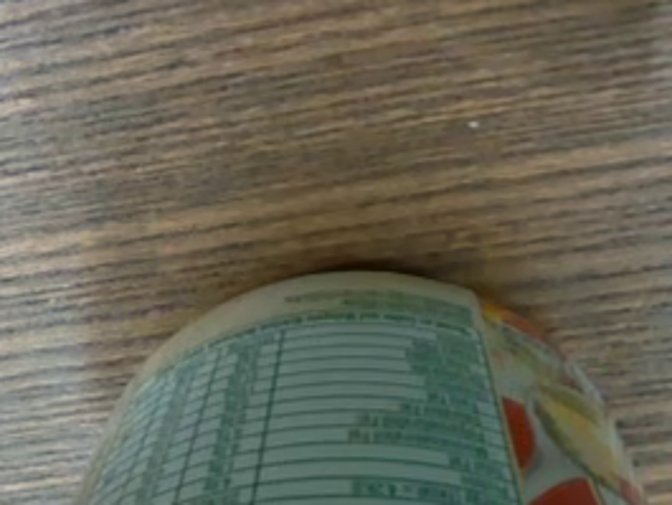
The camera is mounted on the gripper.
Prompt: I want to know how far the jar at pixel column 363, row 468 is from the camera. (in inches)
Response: Depth: 2.6 inches.

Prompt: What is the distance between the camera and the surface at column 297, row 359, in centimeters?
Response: 8.0 centimeters from the camera.

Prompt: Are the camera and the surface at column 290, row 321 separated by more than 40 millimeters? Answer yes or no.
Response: yes

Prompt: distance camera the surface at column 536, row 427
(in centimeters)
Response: Approximately 7.6 centimeters.

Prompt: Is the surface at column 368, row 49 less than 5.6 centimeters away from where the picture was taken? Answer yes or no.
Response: no

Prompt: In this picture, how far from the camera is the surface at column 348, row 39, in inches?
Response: Close to 3.4 inches.

